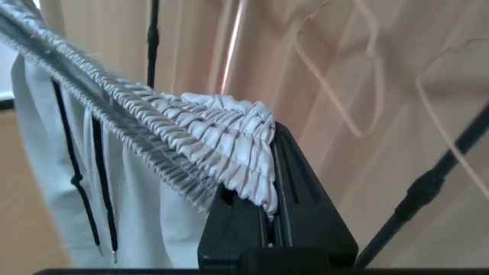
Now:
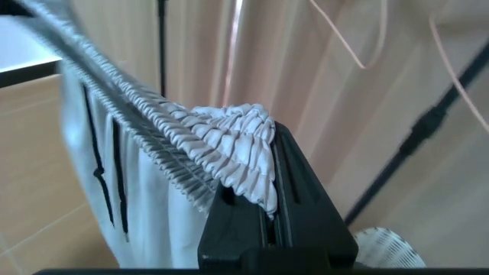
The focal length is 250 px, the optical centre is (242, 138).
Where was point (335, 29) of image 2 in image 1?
[324, 83]
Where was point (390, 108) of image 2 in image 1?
[381, 163]
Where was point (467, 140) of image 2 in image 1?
[460, 200]
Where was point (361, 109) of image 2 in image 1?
[350, 162]
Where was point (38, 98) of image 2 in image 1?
[15, 130]
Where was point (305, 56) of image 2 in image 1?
[294, 107]
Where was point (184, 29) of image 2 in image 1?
[174, 72]
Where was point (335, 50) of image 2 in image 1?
[324, 103]
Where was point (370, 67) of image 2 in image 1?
[360, 122]
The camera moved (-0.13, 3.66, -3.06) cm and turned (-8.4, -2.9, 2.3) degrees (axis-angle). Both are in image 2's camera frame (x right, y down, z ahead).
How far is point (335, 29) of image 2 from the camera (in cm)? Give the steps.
Match in image 1: (324, 83)
Lens distortion: small
With the camera's turn undone = (324, 83) rotated by (8.4, 2.9, -2.3) degrees = (339, 38)
Shift in y = 38 − 29 = 9 px, too small to triangulate
Depth by eye ≈ 61.4 cm
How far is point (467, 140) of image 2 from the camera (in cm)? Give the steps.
Match in image 1: (460, 200)
Lens distortion: too large to triangulate
Depth by eye ≈ 60.6 cm
